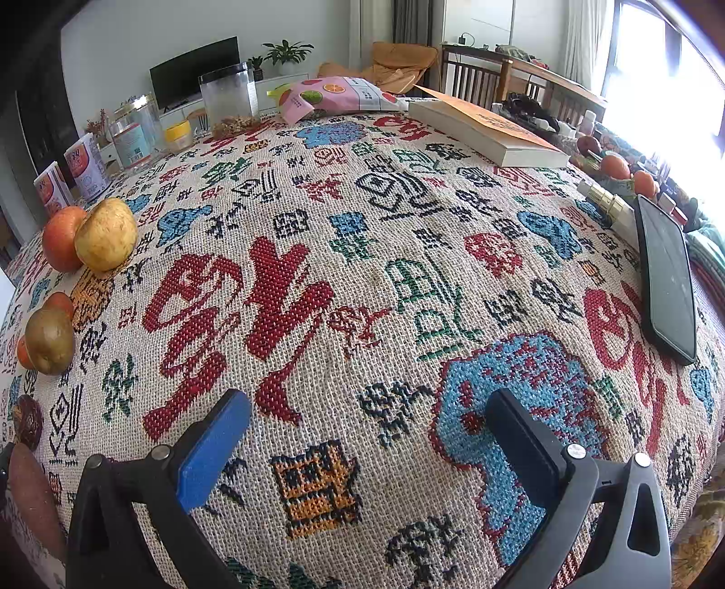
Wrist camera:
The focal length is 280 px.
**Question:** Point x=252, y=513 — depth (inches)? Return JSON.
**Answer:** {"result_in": 3.2}

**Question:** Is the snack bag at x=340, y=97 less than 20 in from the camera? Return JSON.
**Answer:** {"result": true}

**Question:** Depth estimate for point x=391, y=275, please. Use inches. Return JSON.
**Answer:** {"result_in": 6.0}

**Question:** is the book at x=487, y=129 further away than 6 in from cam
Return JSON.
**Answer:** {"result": true}

